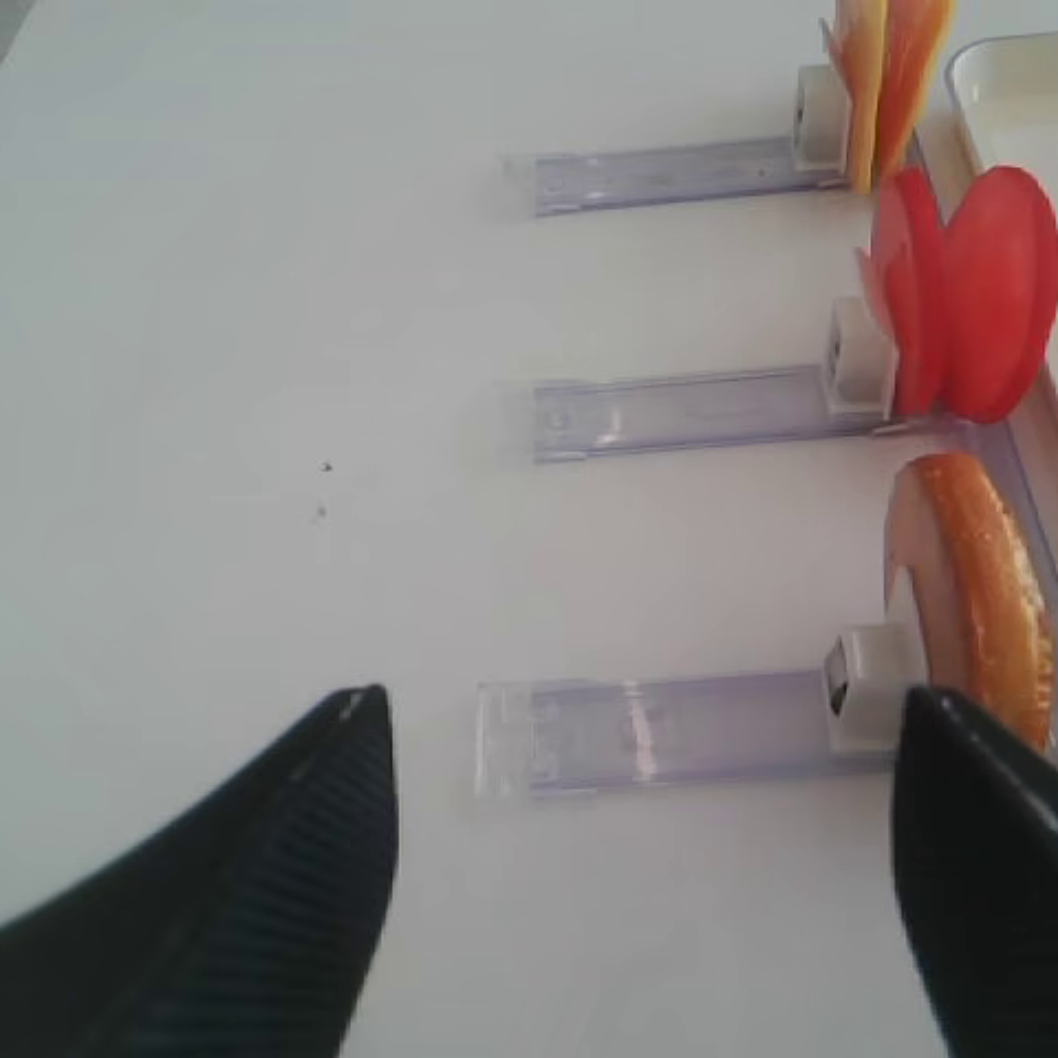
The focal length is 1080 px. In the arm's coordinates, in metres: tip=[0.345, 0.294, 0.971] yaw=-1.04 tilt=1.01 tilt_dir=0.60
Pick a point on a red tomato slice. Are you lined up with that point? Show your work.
Red tomato slice: at (904, 281)
Spot straight below the gripper: (722, 1040)
Gap right in the picture ≈ 0.071 m
Gap up in the picture ≈ 0.202 m
Picture right, in the arm's axes = (cos(yaw), sin(yaw)) = (cos(-1.04), sin(-1.04)) = (0.506, -0.862)
Picture up, in the arm's axes = (-sin(yaw), cos(yaw)) = (0.862, 0.506)
Move = gap right · picture right + gap up · picture up = 0.071 · (0.506, -0.862) + 0.202 · (0.862, 0.506) = (0.210, 0.041) m
New position = tip + move = (0.345, 0.294) + (0.210, 0.041) = (0.555, 0.335) m
Length of the move = √(0.210² + 0.041²) = 0.214 m
Lined up (within 0.02 m)? 0.214 ≥ 0.02, so no
